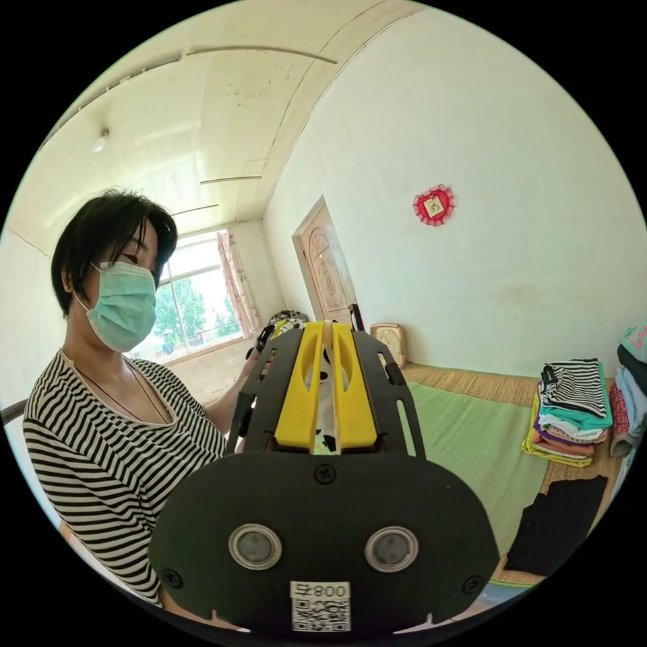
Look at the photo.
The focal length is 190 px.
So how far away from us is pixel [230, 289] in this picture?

2703 millimeters.

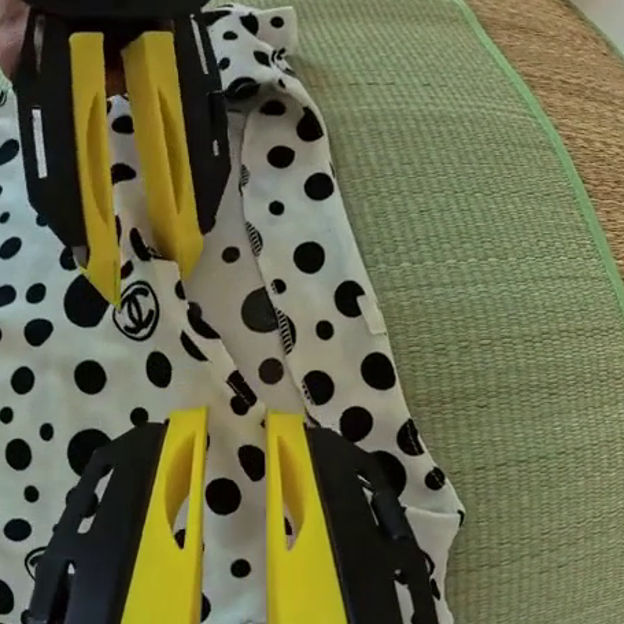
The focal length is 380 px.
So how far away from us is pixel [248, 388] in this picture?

171 millimeters.

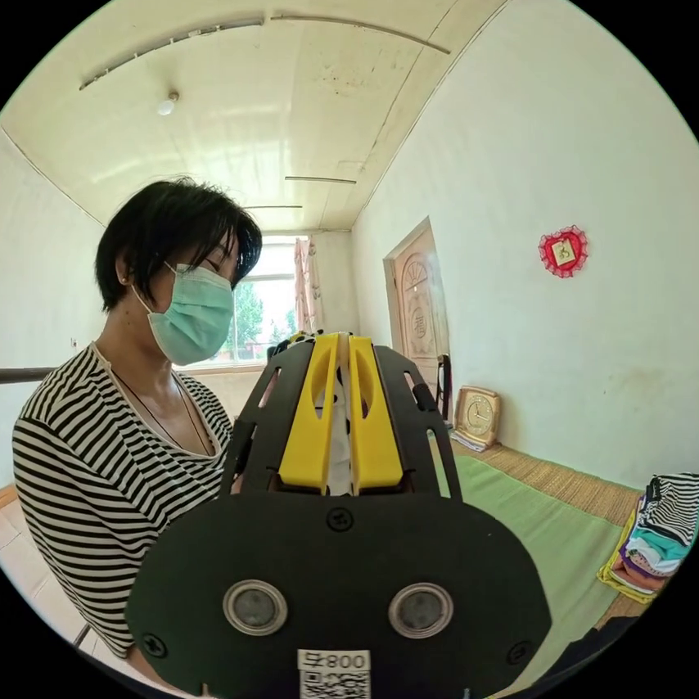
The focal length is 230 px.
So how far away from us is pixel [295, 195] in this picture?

2220 millimeters.

